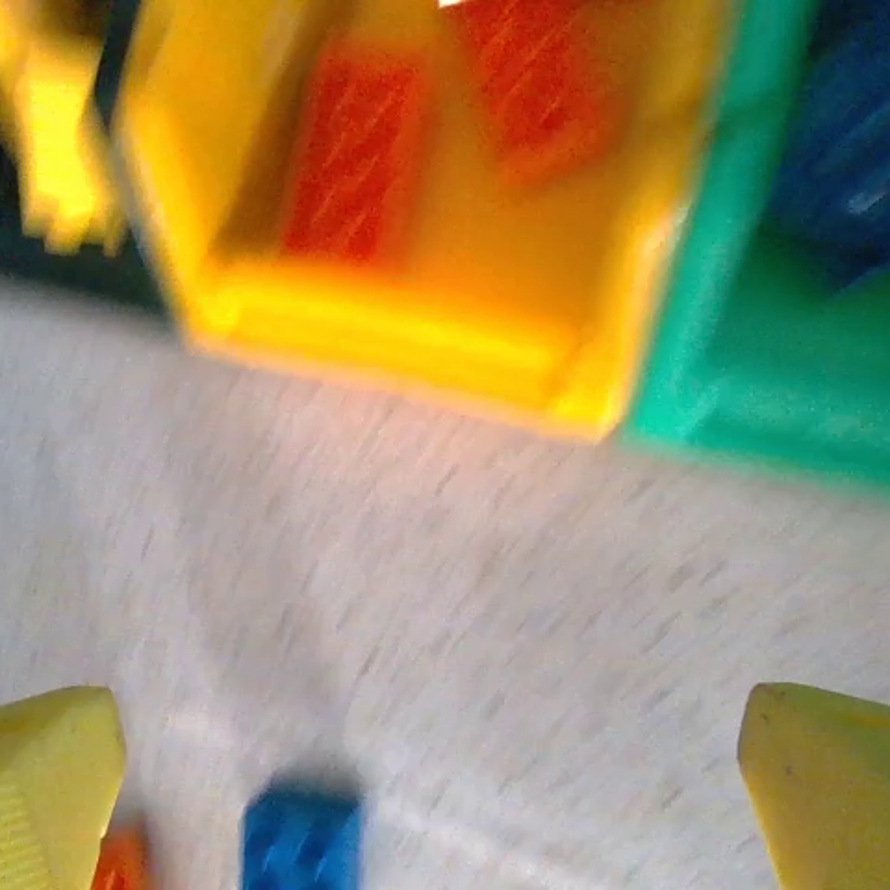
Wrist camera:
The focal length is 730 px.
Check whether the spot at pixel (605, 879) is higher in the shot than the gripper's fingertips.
no
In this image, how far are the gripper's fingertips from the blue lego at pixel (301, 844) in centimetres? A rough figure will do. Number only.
14
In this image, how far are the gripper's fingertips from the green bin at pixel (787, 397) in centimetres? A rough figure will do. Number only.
11
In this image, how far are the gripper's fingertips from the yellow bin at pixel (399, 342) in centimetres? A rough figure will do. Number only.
11
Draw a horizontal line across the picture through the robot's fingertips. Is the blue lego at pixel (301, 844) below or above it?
below
